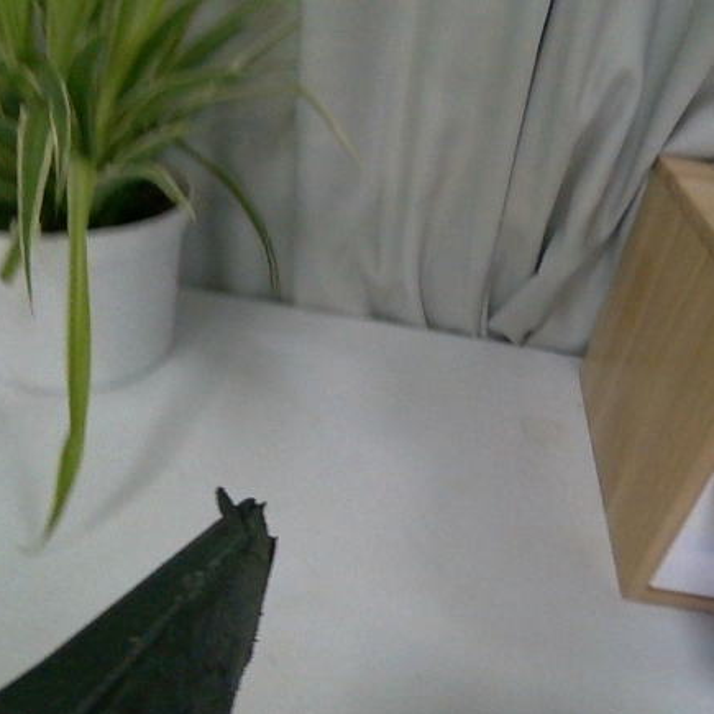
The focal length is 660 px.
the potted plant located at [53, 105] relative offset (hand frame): left 17.1 cm, up 3.9 cm and forward 21.9 cm
